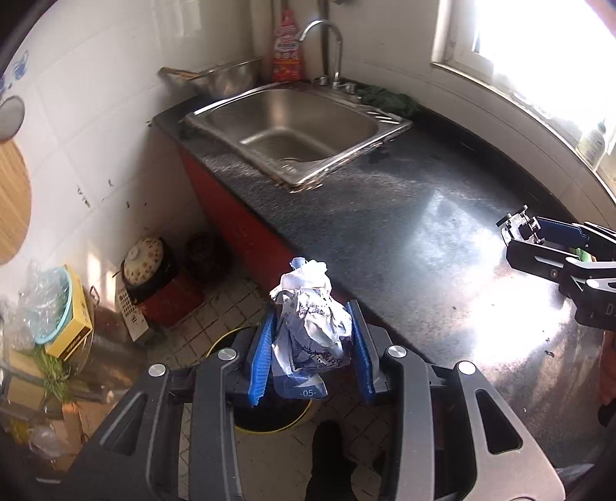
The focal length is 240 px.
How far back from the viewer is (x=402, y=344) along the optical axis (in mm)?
228

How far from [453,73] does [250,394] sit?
2.228 feet

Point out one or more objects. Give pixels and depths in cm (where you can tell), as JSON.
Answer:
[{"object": "floor bin", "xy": [269, 418]}, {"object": "crumpled paper wad", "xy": [309, 327], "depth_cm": 9.5}]

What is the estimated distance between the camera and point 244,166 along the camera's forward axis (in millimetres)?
390

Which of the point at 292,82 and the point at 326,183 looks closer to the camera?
the point at 326,183

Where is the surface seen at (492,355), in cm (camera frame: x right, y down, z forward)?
(22.7, 13.0, 20.4)

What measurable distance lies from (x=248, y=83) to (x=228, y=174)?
18.07 inches

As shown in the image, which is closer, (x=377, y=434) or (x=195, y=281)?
(x=377, y=434)

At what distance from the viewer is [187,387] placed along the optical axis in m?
0.061

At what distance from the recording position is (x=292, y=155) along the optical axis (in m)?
0.694

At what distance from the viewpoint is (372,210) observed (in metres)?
0.329

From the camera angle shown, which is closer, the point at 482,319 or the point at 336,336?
the point at 336,336

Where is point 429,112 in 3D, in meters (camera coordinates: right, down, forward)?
(0.320, -0.364, 0.492)

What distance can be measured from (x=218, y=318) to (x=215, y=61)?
110.6cm

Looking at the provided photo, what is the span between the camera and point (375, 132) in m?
0.508

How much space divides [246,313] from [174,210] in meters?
0.581

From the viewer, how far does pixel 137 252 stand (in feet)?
2.566

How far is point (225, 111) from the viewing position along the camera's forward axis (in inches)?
23.65
